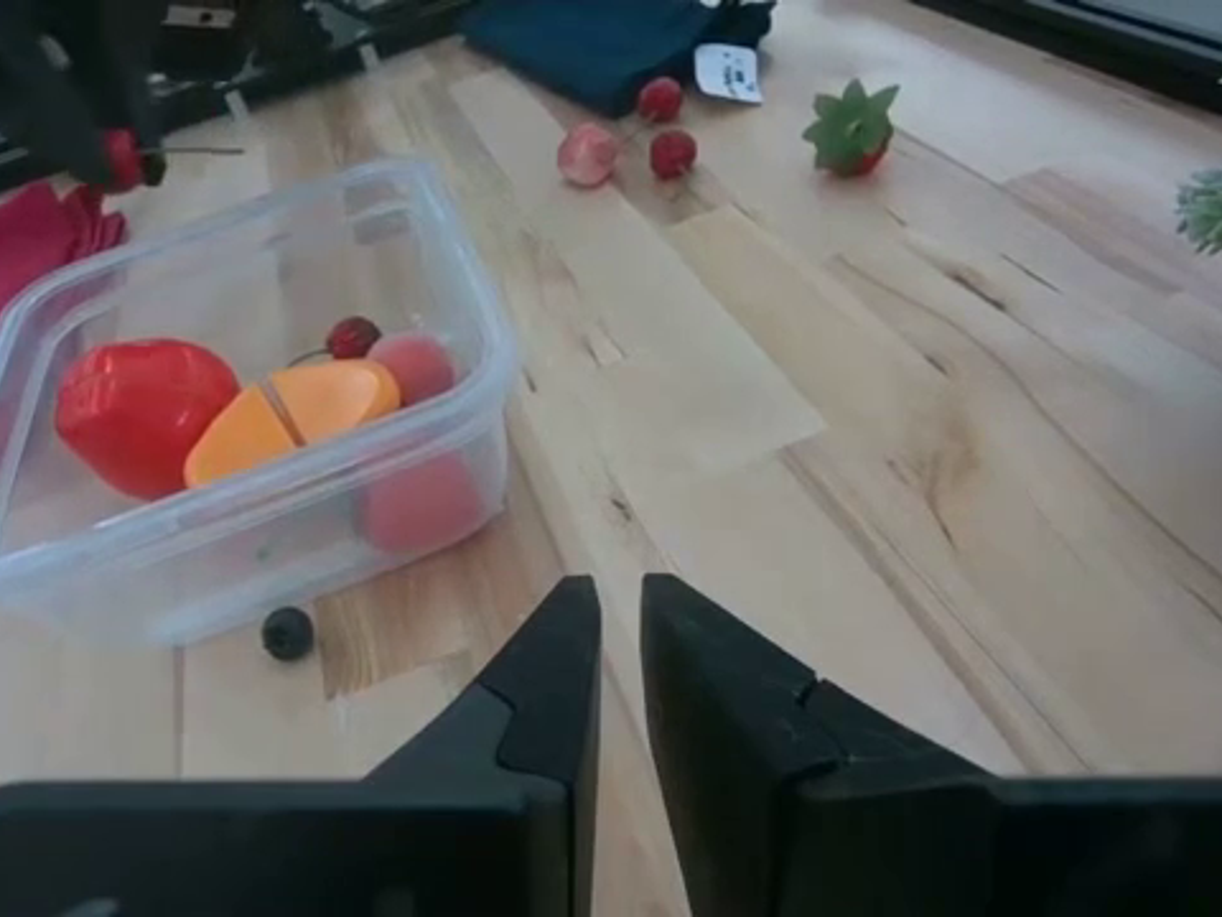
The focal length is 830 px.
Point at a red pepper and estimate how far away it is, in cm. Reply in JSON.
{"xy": [143, 393], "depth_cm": 27.9}
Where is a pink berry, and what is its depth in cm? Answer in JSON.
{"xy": [591, 151], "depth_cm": 41.0}
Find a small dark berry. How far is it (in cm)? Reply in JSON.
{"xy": [286, 632], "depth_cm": 24.7}
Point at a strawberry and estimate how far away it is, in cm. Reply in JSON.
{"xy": [675, 143], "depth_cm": 40.1}
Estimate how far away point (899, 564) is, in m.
0.23
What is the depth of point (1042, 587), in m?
0.21
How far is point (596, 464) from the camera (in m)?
0.28
